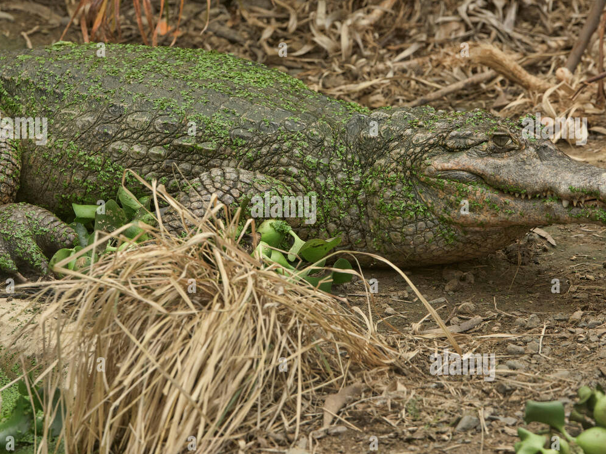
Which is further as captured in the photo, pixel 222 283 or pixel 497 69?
pixel 497 69

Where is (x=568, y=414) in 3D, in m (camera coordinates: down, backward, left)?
(0.66, -2.68, -0.93)

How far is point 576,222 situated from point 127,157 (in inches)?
91.8

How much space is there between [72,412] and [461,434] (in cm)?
135

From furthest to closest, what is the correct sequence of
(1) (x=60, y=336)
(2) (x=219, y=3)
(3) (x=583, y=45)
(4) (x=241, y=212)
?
(2) (x=219, y=3) → (3) (x=583, y=45) → (4) (x=241, y=212) → (1) (x=60, y=336)

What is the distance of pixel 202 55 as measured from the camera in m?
4.69

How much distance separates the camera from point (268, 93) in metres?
4.34

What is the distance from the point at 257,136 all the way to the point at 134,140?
26.9 inches

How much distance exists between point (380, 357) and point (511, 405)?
1.75ft

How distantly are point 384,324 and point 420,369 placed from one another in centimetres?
53

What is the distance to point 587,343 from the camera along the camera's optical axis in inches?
128

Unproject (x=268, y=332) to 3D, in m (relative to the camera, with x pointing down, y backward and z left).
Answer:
(0.38, -2.76, 0.12)

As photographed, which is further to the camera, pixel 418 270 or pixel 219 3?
pixel 219 3

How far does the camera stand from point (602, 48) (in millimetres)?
5430

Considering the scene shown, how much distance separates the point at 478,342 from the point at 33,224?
94.6 inches

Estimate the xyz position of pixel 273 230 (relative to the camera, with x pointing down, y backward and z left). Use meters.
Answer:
(0.02, -3.84, 0.15)

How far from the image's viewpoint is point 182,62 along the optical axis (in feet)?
14.9

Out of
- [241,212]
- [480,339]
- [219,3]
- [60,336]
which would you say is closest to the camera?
[60,336]

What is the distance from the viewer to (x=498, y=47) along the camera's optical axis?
614 centimetres

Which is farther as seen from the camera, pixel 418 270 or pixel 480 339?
pixel 418 270

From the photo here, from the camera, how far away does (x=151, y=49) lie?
4.69m

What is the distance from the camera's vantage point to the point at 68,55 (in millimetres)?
4548

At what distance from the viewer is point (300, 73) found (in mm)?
5973
